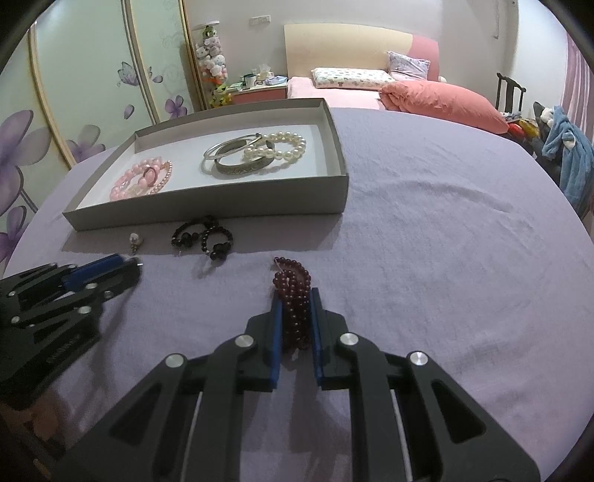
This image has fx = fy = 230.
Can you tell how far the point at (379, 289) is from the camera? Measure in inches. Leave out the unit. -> 5.0
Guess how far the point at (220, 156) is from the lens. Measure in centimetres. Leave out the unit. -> 21.8
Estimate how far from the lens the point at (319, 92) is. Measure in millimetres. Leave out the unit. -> 1329
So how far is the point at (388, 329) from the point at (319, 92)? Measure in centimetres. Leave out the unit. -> 163.4
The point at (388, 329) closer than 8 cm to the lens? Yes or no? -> no
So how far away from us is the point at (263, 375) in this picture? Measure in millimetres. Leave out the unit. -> 64
